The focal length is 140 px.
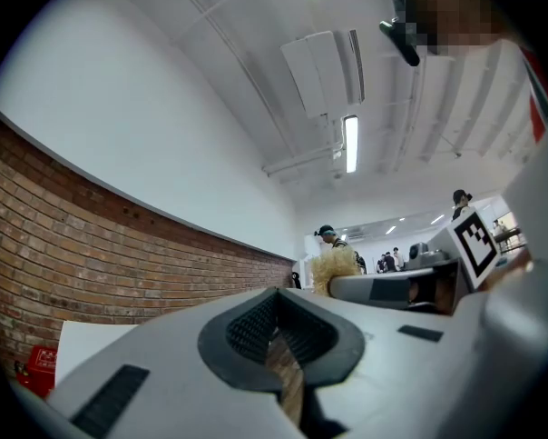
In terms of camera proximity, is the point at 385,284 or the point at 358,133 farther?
the point at 358,133

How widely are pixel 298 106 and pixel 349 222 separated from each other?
285.8 centimetres

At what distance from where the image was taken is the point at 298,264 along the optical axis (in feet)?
10.97

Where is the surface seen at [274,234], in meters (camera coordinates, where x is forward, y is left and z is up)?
(2.275, -0.007, -0.243)

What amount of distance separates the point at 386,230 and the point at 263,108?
4.74m

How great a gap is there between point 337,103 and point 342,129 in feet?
1.39

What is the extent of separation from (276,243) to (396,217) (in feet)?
10.53

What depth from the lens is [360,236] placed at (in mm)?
4114

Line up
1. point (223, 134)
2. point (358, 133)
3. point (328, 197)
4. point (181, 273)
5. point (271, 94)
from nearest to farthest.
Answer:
1. point (181, 273)
2. point (223, 134)
3. point (271, 94)
4. point (358, 133)
5. point (328, 197)

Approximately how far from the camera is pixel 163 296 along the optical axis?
0.71 meters

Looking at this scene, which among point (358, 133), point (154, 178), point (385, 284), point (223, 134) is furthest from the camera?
point (358, 133)

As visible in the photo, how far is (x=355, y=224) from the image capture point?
323.3 cm

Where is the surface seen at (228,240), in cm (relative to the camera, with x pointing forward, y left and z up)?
(137.3, 47.5, -21.6)

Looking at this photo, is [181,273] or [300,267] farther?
[300,267]

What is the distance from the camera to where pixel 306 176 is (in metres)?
2.96

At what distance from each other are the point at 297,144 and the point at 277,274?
2.51m

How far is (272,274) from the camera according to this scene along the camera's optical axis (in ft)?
7.52

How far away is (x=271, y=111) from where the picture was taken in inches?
66.28

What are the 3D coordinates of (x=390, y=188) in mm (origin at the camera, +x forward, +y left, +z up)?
(3042, -3190, 853)

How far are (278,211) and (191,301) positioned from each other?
2025mm

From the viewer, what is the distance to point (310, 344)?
6.1cm

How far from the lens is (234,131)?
164.4 centimetres

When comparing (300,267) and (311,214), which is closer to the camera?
(300,267)
